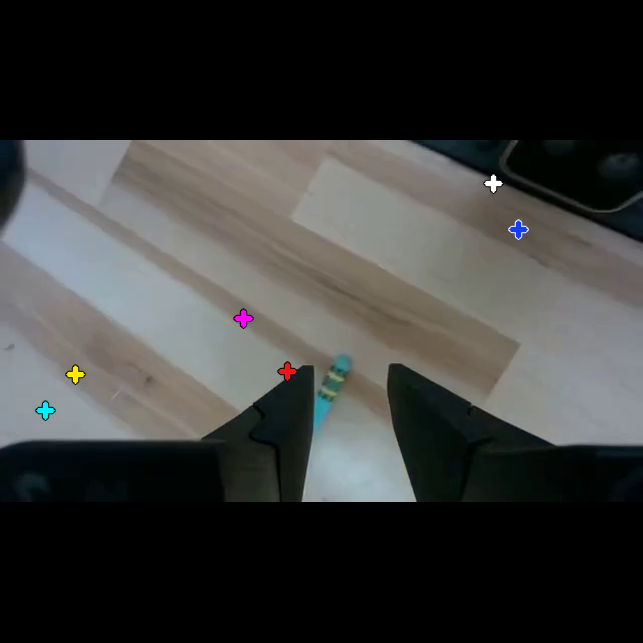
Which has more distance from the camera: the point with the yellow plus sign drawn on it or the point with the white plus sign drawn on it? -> The point with the yellow plus sign drawn on it.
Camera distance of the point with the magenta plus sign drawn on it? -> 150 millimeters.
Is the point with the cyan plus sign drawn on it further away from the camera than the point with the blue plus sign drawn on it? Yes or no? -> Yes.
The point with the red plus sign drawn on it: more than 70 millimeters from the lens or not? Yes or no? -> Yes.
